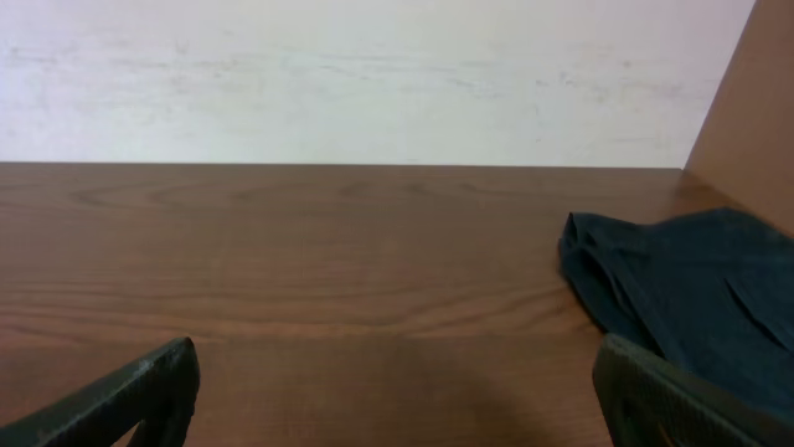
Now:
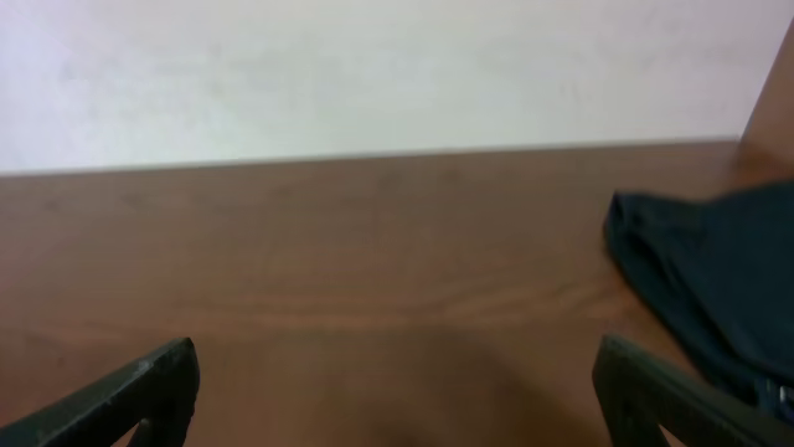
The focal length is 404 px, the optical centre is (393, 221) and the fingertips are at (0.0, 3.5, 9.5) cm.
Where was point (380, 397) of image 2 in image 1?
[337, 409]
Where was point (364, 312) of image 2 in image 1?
[322, 320]
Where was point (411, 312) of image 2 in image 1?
[370, 322]
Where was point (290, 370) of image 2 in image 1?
[245, 379]
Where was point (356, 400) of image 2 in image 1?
[313, 411]
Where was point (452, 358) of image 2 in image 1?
[410, 369]
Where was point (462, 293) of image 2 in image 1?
[421, 305]
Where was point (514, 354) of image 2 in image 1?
[470, 367]
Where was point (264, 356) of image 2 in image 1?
[218, 364]
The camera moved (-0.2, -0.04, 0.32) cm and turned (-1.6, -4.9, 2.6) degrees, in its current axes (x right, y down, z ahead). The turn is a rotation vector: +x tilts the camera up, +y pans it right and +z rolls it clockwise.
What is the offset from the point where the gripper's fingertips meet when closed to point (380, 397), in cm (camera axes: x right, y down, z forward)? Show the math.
Match in image 1: (337, 409)
Lens distortion: small
Without the rotation = (337, 409) rotated by (1.6, 4.9, -2.6) degrees = (380, 396)
Shift in y = 396 − 397 = -1 px, too small to triangulate
Depth by eye ≈ 27.3 cm
Right of the camera = (x − centre x) × depth ÷ focal length = (380 − 393) × 27.3 ÷ 404 = -0.9 cm
Down from the camera = (y − centre y) × depth ÷ focal length = (397 − 221) × 27.3 ÷ 404 = 11.9 cm
Offset = (right, down, depth) − fingertips = (-0.9, 11.9, 27.3) − (0.0, 3.5, 9.5) = (-0.9, 8.4, 17.8) cm
Between the fingers? no
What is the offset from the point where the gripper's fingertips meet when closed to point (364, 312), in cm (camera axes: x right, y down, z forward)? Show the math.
Match in image 1: (322, 320)
Lens distortion: small
Without the rotation = (322, 320) rotated by (1.6, 4.9, -2.6) degrees = (362, 309)
Shift in y = 309 − 312 = -3 px, too small to triangulate
Depth by eye ≈ 34.2 cm
Right of the camera = (x − centre x) × depth ÷ focal length = (364 − 393) × 34.2 ÷ 404 = -2.5 cm
Down from the camera = (y − centre y) × depth ÷ focal length = (312 − 221) × 34.2 ÷ 404 = 7.7 cm
Offset = (right, down, depth) − fingertips = (-2.5, 7.7, 34.2) − (0.0, 3.5, 9.5) = (-2.5, 4.2, 24.7) cm
Between the fingers? no
